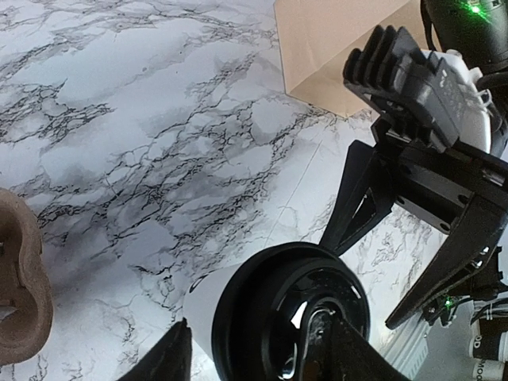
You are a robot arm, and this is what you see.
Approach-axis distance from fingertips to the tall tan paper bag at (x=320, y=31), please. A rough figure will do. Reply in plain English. Looking down the gripper's axis, the fingertips are behind the tall tan paper bag at (x=320, y=31) by 0.27 metres.
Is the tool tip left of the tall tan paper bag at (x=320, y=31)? Yes
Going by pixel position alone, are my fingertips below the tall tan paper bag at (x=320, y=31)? Yes.
